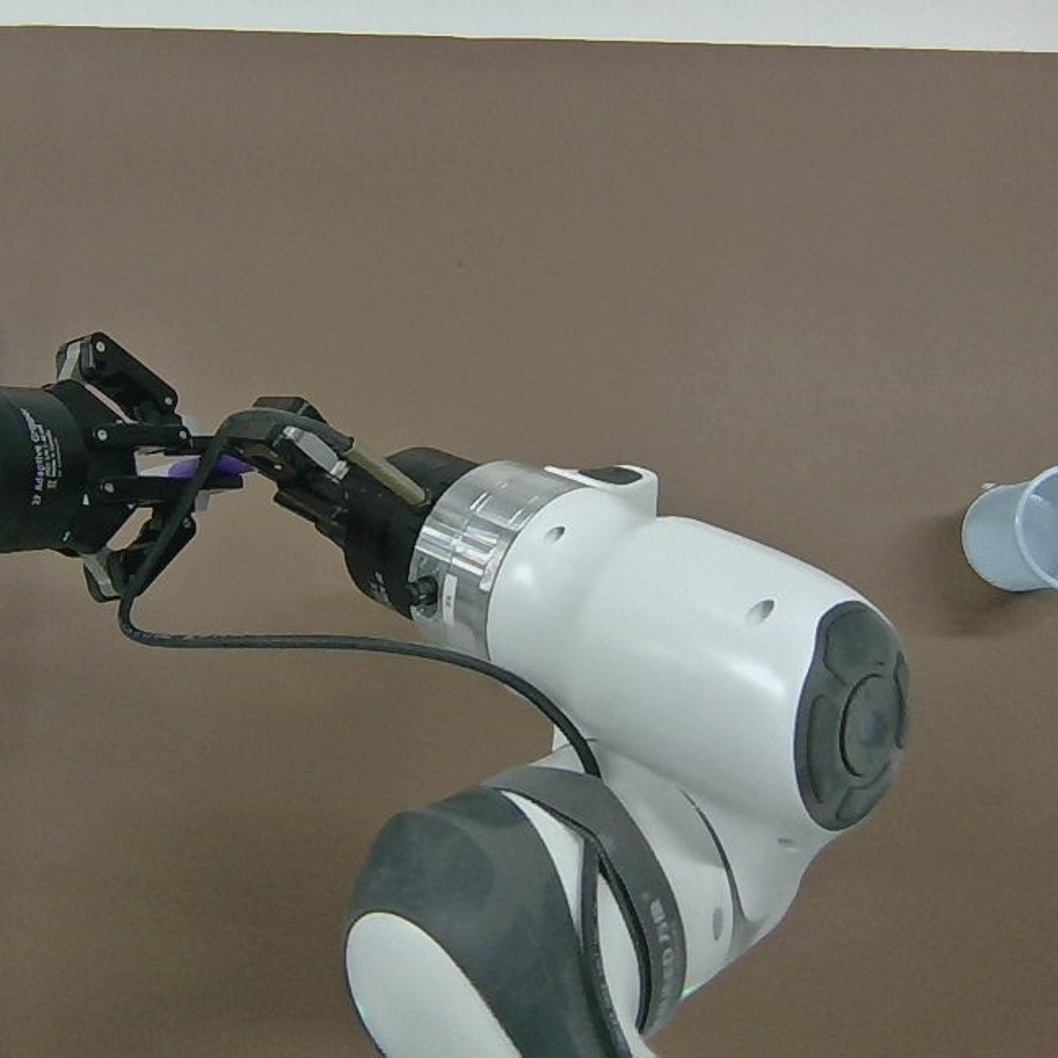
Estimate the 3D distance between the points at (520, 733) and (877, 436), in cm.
36.8
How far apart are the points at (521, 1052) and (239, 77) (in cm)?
80.4
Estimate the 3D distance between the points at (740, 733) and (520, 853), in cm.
7.9
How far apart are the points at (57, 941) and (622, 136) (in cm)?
76.6
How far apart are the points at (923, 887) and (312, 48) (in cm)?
82.1
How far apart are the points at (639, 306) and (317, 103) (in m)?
0.315
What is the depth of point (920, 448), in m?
0.890
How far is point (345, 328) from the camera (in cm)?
89.6
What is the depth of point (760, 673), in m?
0.343
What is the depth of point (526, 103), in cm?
93.3
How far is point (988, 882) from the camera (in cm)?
84.3
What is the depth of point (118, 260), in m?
0.900
